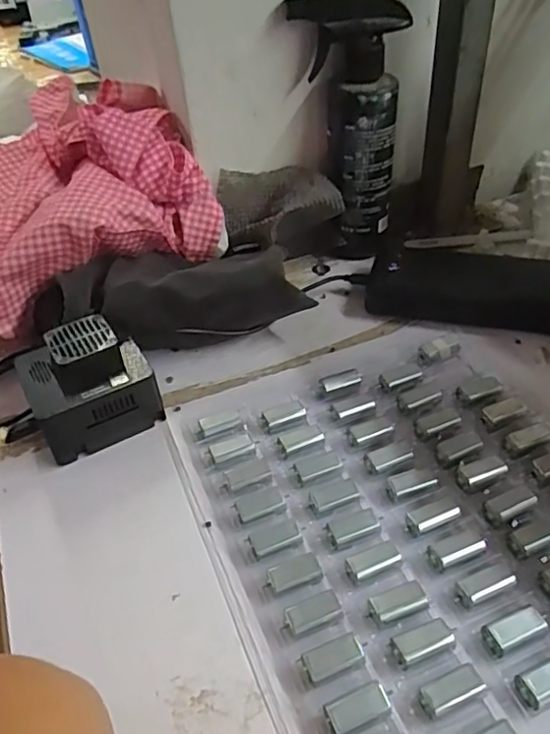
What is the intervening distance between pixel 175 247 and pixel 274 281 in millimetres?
107

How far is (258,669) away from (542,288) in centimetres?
35.5

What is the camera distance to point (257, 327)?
461 millimetres

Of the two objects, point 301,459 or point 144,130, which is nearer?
point 301,459

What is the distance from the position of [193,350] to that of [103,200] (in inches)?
5.11

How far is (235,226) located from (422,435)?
266 millimetres

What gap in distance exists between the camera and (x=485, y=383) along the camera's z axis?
0.40m

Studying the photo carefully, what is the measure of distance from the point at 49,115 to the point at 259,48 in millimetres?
218

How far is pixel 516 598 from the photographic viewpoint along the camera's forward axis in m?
0.29

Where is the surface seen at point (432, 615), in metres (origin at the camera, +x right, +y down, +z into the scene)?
(0.078, 0.123, 0.291)

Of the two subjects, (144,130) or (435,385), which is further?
(144,130)

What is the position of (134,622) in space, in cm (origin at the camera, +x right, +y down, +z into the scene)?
(-7.4, 13.4, 30.7)

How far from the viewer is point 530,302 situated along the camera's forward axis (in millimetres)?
467

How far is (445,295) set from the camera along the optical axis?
48.7 centimetres

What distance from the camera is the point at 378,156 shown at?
491 mm

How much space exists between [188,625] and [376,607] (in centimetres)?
9.7

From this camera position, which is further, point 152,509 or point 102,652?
point 152,509

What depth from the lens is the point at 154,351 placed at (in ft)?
1.49

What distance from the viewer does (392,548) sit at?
0.32 meters

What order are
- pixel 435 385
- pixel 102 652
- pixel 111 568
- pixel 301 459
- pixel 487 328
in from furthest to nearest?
pixel 487 328 → pixel 435 385 → pixel 301 459 → pixel 111 568 → pixel 102 652

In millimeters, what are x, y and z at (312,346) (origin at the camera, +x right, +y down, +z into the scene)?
(29, -15, 461)

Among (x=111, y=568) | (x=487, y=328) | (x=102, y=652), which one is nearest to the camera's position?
(x=102, y=652)

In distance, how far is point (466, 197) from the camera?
579mm
